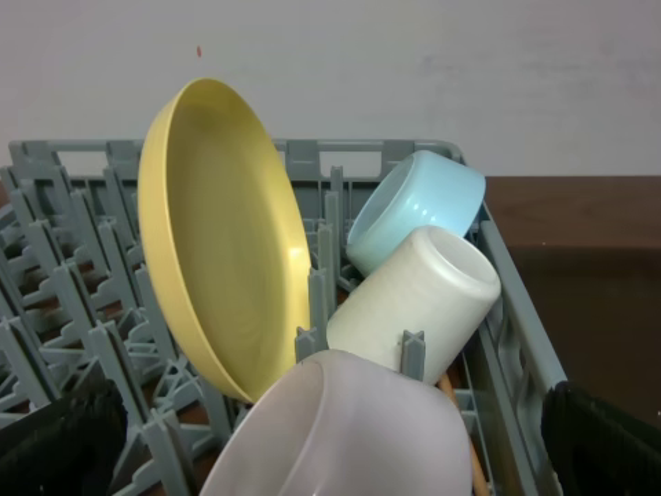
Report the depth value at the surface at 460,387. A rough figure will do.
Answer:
It's about 29 centimetres away.
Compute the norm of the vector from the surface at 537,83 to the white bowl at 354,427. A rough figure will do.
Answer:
Close to 53 centimetres.
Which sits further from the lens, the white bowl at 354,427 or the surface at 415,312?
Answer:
The surface at 415,312 is farther.
